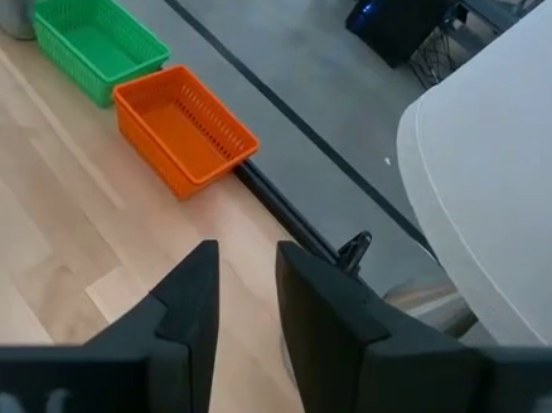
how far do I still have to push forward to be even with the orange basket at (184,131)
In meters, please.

0.441 meters forward.

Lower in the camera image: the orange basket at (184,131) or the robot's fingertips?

The robot's fingertips are lower in the camera image.

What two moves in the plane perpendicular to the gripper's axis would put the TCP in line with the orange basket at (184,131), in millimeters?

Go 53 millimeters left and 62 millimeters down.

